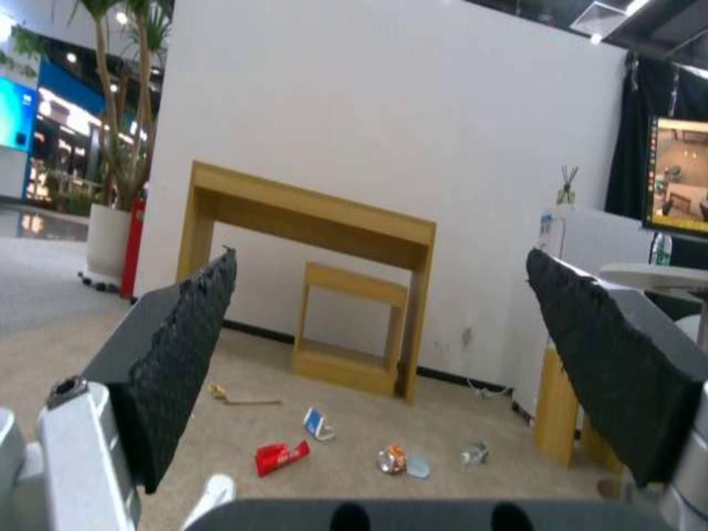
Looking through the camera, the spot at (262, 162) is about 97 inches away.
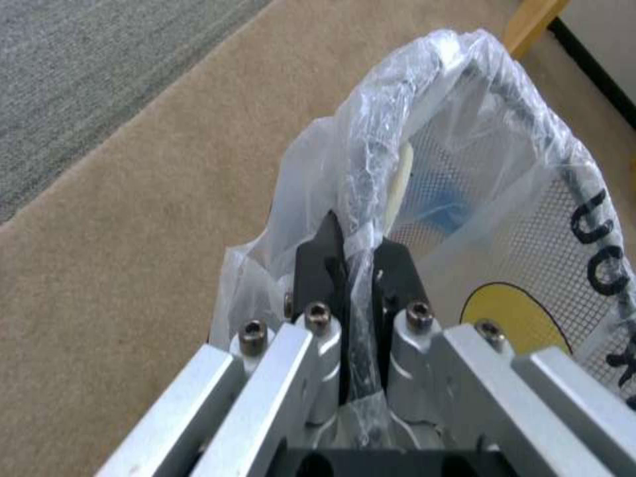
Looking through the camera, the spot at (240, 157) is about 20 inches away.
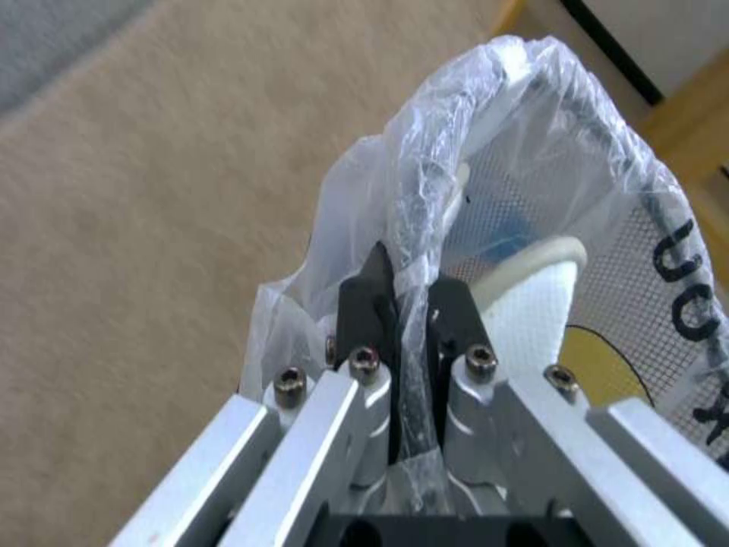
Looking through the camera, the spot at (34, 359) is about 13 inches away.
